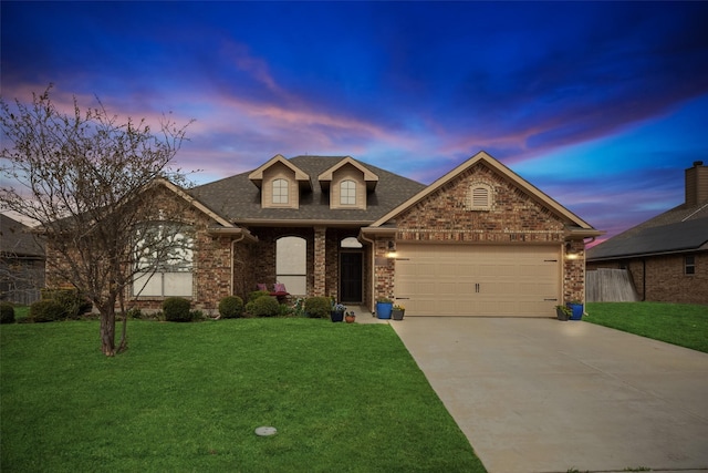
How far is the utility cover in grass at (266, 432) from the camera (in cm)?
518.8
